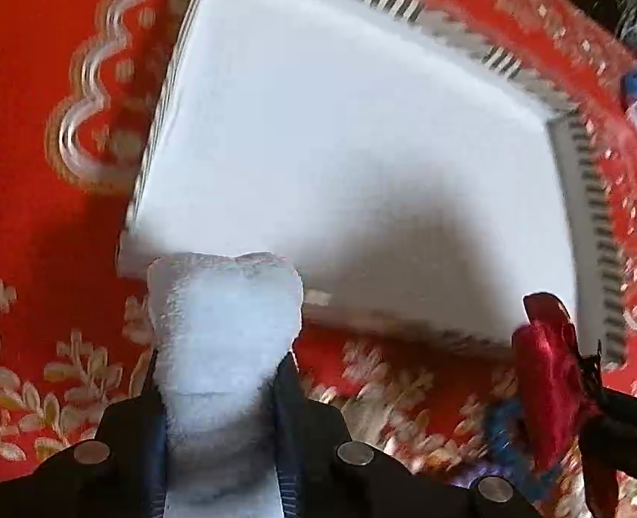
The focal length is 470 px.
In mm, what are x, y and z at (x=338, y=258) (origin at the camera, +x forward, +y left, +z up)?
(232, -10, 0)

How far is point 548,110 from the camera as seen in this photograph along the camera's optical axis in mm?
371

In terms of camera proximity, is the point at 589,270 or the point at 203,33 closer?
the point at 203,33

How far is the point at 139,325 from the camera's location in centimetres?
18.1

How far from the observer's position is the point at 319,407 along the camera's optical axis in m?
0.10

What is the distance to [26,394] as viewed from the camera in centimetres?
15.1

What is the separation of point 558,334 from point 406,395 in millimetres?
83

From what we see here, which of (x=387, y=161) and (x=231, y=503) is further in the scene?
(x=387, y=161)

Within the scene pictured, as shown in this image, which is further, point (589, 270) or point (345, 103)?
point (589, 270)

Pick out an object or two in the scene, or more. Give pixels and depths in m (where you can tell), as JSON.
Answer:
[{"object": "shallow white tray", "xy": [340, 138], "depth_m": 0.258}, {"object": "bow", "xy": [547, 381]}]

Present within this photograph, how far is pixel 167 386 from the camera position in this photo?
9.5 cm

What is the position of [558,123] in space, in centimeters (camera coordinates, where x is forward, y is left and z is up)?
(37.2, -22.4, 11.8)

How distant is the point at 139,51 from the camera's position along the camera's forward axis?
223 millimetres

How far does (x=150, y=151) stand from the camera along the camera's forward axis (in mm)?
171

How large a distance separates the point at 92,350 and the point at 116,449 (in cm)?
10.4

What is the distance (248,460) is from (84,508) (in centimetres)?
4.3

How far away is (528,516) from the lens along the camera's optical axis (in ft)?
0.21

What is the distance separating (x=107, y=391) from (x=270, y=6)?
25.0 cm
